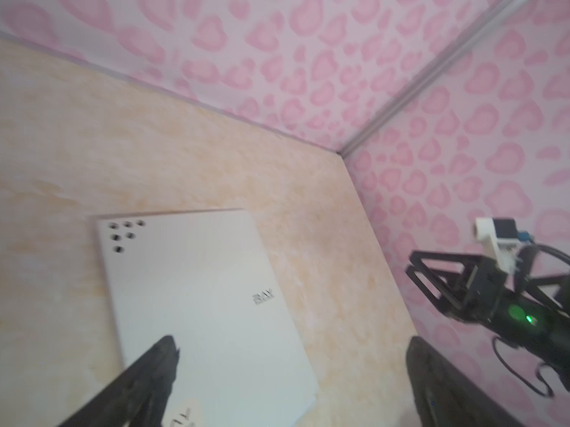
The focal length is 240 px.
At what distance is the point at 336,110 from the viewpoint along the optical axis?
2.294 feet

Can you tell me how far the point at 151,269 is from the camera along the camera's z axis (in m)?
0.32

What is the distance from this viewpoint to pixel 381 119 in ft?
2.51

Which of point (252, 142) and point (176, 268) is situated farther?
point (252, 142)

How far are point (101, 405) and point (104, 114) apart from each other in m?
0.44

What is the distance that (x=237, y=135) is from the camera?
55.5cm

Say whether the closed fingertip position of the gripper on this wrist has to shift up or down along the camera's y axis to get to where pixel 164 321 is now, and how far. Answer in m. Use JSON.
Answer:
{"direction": "down", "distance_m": 0.073}

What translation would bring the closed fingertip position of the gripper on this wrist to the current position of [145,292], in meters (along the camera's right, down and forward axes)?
(-0.172, 0.041, 0.204)

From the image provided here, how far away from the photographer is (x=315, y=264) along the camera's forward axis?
1.674ft

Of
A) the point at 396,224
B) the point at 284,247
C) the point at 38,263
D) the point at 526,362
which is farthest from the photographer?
the point at 396,224

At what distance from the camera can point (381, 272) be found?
652 mm

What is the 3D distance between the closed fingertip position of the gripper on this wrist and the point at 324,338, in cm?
38.7

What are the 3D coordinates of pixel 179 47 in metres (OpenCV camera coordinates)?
(-0.195, -0.288, 0.448)

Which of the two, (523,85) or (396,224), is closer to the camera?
(523,85)

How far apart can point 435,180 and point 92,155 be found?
770 mm

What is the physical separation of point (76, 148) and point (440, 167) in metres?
0.79

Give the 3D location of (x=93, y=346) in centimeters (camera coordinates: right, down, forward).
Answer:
(-19.8, 12.9, 25.2)

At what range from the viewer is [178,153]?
16.98 inches

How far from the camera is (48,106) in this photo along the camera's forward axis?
1.100ft

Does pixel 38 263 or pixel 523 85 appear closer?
pixel 38 263

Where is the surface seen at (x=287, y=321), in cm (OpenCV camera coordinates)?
(0.4, 17.0, 40.1)

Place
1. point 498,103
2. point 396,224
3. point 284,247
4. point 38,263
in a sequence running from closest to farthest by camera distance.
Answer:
point 38,263, point 284,247, point 498,103, point 396,224

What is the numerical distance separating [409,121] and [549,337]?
2.014ft

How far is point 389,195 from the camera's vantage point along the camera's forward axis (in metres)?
0.76

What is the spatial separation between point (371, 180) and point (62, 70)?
0.78m

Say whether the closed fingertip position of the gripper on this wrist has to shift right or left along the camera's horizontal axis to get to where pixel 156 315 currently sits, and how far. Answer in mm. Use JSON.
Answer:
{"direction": "left", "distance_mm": 156}

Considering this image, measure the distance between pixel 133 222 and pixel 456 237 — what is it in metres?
0.73
